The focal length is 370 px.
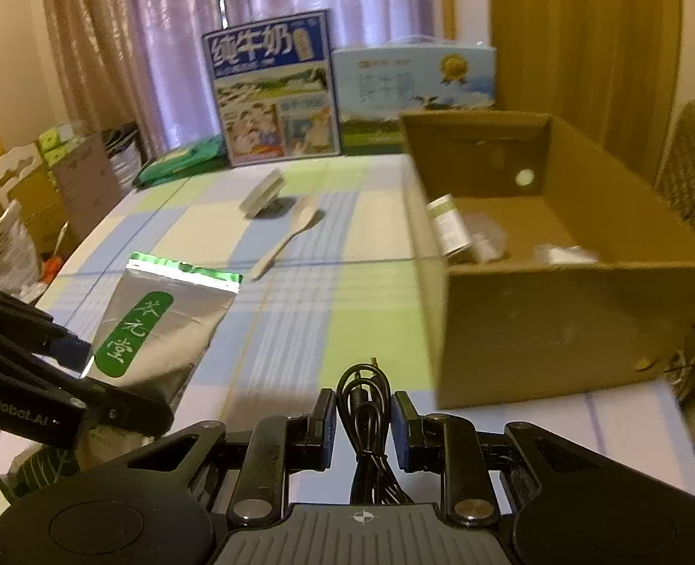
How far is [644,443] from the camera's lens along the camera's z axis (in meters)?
0.206

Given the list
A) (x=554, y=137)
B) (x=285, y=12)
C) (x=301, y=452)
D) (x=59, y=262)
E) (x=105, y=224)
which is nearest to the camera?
(x=301, y=452)

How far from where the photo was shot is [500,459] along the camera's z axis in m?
0.079

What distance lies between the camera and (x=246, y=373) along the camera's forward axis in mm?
319

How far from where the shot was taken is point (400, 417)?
0.109 meters

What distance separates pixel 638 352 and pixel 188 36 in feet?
5.880

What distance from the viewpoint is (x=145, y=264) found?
213mm

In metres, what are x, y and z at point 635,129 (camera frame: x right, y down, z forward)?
(0.688, -0.388, 0.666)

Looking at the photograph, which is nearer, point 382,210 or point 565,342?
point 565,342

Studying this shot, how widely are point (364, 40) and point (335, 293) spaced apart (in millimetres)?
1347

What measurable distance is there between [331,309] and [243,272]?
5.20 inches

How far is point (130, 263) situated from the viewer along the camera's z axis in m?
0.213

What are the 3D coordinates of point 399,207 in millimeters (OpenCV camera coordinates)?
(70, -103, 511)

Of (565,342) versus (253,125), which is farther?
(253,125)

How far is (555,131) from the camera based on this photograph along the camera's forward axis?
417 mm

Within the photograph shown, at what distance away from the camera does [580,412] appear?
242mm

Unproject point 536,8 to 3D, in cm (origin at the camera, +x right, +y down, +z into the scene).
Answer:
(36.9, -56.4, 54.3)

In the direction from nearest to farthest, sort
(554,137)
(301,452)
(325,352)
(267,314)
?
1. (301,452)
2. (325,352)
3. (267,314)
4. (554,137)

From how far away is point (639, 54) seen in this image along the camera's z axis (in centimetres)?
54.5

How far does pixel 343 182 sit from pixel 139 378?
1.595 ft

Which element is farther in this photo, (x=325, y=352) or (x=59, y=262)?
(x=59, y=262)

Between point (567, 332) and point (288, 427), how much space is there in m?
0.195

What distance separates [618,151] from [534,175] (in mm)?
488
